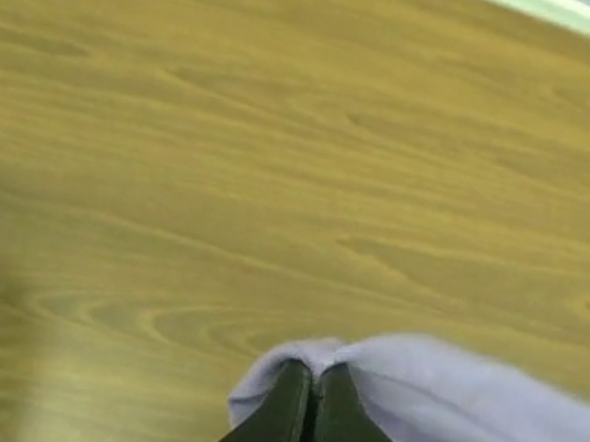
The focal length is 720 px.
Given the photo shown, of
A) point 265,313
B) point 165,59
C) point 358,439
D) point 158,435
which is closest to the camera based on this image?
point 358,439

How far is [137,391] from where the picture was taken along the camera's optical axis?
40.6 centimetres

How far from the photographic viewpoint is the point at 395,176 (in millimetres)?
496

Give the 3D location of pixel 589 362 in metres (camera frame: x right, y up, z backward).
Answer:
(0.206, -0.099, -0.479)

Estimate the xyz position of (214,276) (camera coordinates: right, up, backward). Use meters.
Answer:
(-0.048, -0.035, -0.441)

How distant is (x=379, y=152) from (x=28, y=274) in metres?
0.24

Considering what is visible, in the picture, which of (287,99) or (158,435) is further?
(287,99)

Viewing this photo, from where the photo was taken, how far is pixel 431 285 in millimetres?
472

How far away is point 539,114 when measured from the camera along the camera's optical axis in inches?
21.47

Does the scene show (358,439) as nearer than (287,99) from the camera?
Yes

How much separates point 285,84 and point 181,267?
150mm

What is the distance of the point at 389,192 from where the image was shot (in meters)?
0.49

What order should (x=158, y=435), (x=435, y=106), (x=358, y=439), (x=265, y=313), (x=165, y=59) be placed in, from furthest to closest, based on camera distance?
(x=435, y=106) → (x=165, y=59) → (x=265, y=313) → (x=158, y=435) → (x=358, y=439)

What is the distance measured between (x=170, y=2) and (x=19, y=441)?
11.69 inches

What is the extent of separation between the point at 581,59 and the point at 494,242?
0.625ft

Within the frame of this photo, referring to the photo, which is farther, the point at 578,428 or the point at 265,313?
the point at 265,313

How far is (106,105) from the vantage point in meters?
0.47

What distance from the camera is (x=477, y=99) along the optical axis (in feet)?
1.76

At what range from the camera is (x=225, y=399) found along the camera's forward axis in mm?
420

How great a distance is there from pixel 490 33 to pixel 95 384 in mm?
389

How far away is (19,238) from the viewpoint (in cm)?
42.3

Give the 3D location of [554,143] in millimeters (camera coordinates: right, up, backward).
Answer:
(198, 59, -539)

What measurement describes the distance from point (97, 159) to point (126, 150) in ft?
0.06
